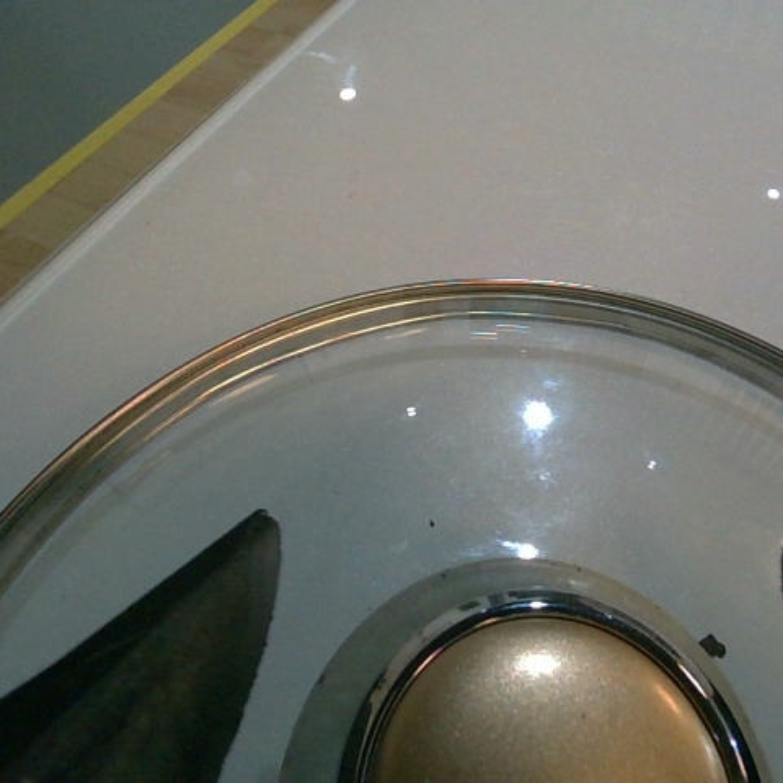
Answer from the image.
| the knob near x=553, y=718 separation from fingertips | 0.028 m |
